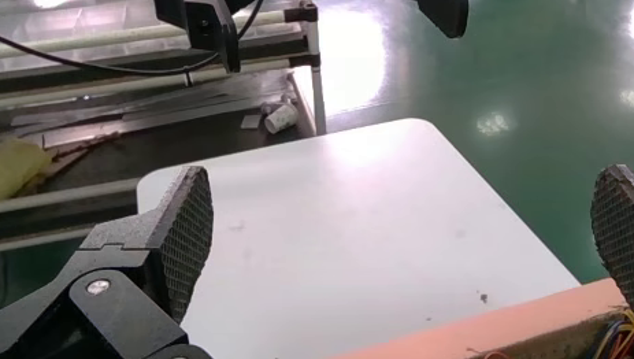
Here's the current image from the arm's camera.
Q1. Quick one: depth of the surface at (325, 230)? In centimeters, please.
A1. 98.0 centimeters

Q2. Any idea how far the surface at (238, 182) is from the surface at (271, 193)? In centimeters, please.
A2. 7.6 centimeters

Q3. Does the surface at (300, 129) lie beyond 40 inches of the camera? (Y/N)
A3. Y

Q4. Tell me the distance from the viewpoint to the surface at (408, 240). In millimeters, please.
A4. 943 millimeters

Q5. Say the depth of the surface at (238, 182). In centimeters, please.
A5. 110.7 centimeters

